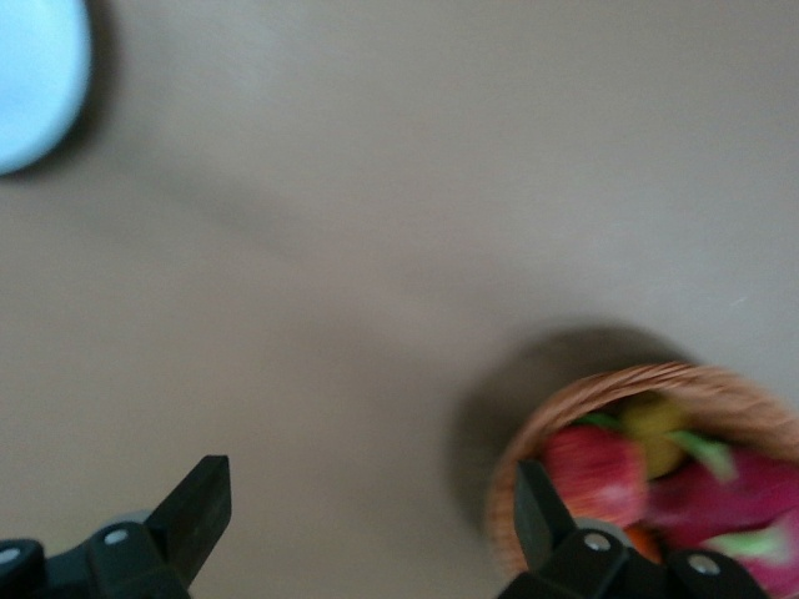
Moving straight along its axis, the tool tip reaches the level of the blue plate at <31, 74> after 19.0 cm.
The planar move that aligns the end effector with the blue plate at <31, 74> is 25.0 cm to the left and 20.8 cm up.
